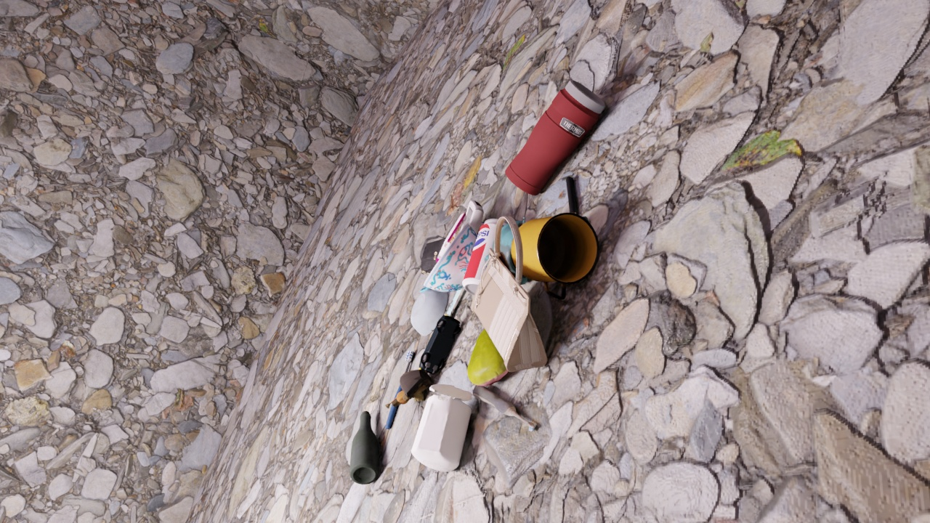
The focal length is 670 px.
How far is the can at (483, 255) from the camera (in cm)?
119.4
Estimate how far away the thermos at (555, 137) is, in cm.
119.2
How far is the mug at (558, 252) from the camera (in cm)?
98.6
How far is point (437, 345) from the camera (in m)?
1.229
